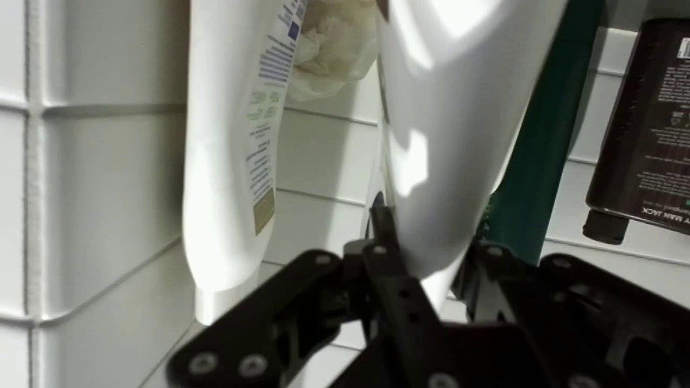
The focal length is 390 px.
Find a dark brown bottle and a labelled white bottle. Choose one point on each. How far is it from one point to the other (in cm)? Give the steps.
Dark brown bottle: pixel (647, 134), depth: about 27.1 cm
Labelled white bottle: pixel (229, 151), depth: about 16.9 cm
Difference across the image: about 25.8 cm
Depth difference = 27.1 - 16.9 = 10.2 cm
Distance = sqrt(difference across the image^2 + depth difference^2) = sqrt(25.8^2 + 10.2^2) = 27.7 cm
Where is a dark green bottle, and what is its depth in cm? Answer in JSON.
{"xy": [544, 139], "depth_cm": 25.9}
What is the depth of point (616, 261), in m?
0.352
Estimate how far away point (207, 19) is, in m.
0.153
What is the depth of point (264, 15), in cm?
16.9
